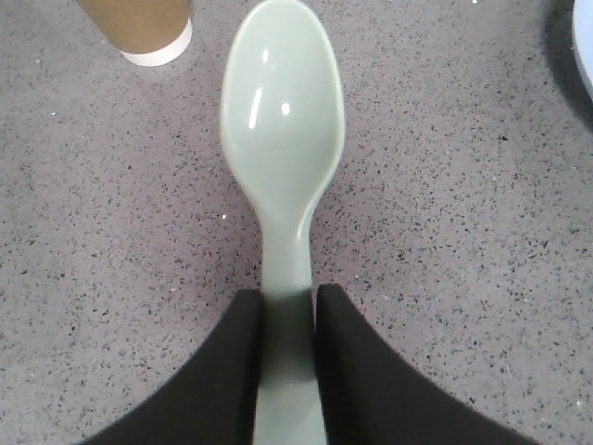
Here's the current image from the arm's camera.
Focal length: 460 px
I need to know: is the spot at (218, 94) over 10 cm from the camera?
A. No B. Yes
B
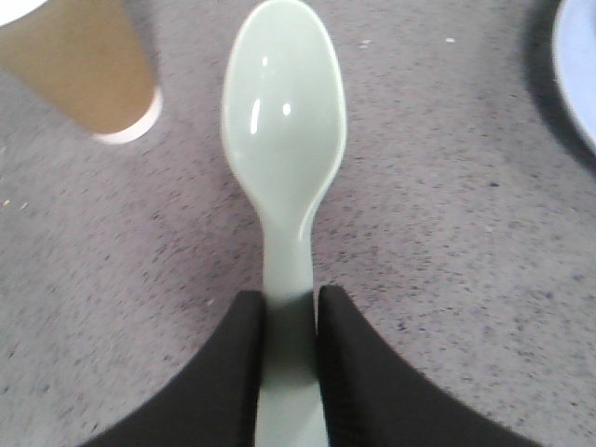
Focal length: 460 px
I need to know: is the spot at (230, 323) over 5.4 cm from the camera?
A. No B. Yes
B
